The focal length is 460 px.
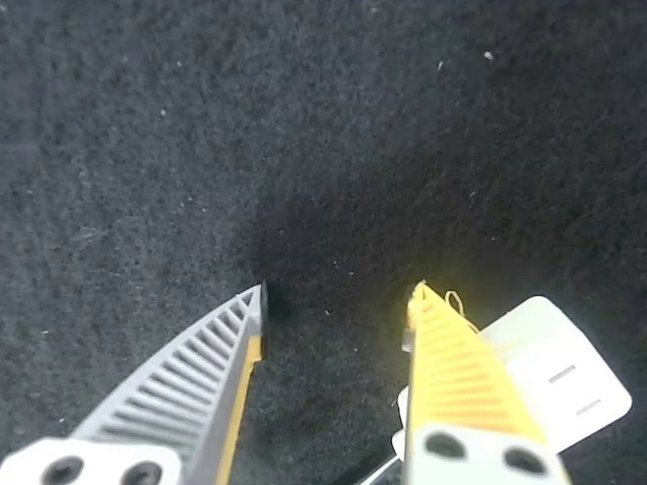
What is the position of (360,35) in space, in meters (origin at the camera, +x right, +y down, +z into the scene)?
(0.012, -0.047, 0.109)

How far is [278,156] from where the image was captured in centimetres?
12.0

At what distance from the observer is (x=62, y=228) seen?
12.7cm

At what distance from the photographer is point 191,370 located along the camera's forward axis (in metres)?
0.09

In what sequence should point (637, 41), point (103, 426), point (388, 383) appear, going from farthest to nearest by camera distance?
point (388, 383)
point (637, 41)
point (103, 426)

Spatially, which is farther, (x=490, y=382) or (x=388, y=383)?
(x=388, y=383)

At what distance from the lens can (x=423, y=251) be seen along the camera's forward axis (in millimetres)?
127

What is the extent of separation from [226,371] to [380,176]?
6.2 cm

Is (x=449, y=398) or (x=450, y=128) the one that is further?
(x=450, y=128)

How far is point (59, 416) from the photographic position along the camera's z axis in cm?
14.6

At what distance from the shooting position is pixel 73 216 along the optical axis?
12.5cm

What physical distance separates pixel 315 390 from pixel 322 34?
0.330ft

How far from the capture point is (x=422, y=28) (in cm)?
10.8

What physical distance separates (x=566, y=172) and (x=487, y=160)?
2.1 centimetres

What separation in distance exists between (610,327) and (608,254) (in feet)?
0.08

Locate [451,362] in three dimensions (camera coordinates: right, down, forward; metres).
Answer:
(0.028, 0.026, 0.094)

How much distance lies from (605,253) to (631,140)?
30 millimetres

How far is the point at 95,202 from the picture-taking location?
124 mm

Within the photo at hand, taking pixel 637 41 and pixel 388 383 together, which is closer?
pixel 637 41

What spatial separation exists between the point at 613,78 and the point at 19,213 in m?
0.16

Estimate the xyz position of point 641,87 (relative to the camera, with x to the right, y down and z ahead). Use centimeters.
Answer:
(8.1, -3.6, 11.2)

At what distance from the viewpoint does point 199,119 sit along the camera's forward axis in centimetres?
11.7

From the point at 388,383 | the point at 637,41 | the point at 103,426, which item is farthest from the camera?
the point at 388,383
